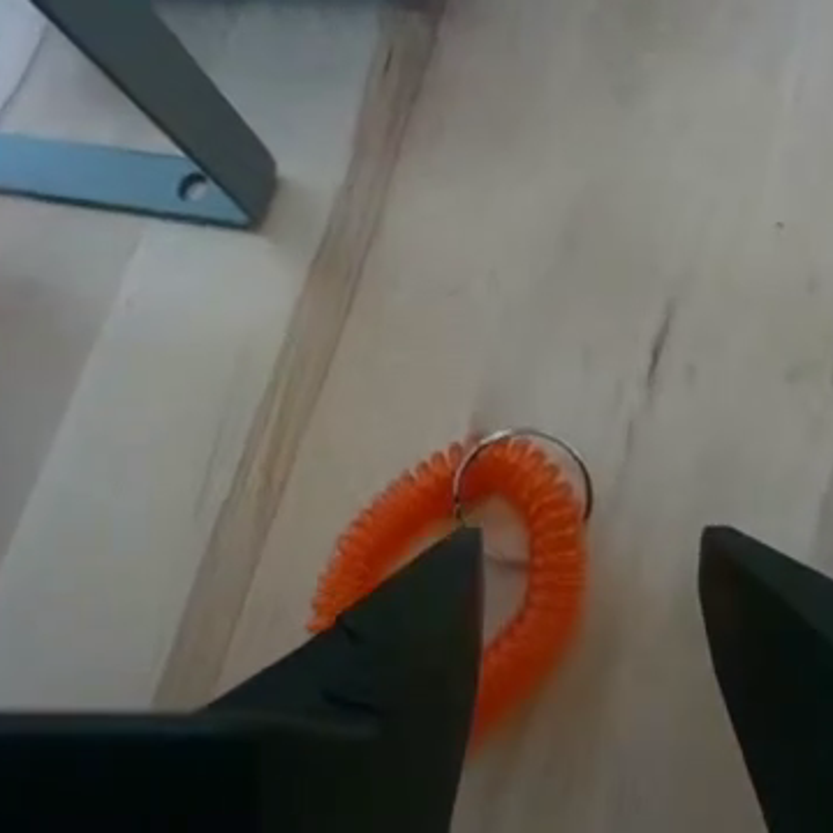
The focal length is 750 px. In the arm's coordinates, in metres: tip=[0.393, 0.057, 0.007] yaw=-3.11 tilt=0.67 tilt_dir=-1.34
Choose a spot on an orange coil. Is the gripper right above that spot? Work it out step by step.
Orange coil: at (512, 475)
Spot straight below the gripper: (605, 570)
Gap right in the picture ≈ -0.015 m
Gap up in the picture ≈ 0.016 m
Picture right, in the arm's axes = (cos(yaw), sin(yaw)) = (cos(-3.11), sin(-3.11)) = (-1.000, -0.032)
Picture up, in the arm's axes = (-sin(yaw), cos(yaw)) = (0.032, -1.000)
Move = gap right × picture right + gap up × picture up = -0.015 × (-1.000, -0.032) + 0.016 × (0.032, -1.000) = (0.016, -0.016) m
New position = tip + move = (0.393, 0.057) + (0.016, -0.016) = (0.409, 0.041) m
Distance to move = √(0.016² + (-0.016)²) = 0.023 m
Lined up (within 0.02 m)? 0.023 ≥ 0.02, so no
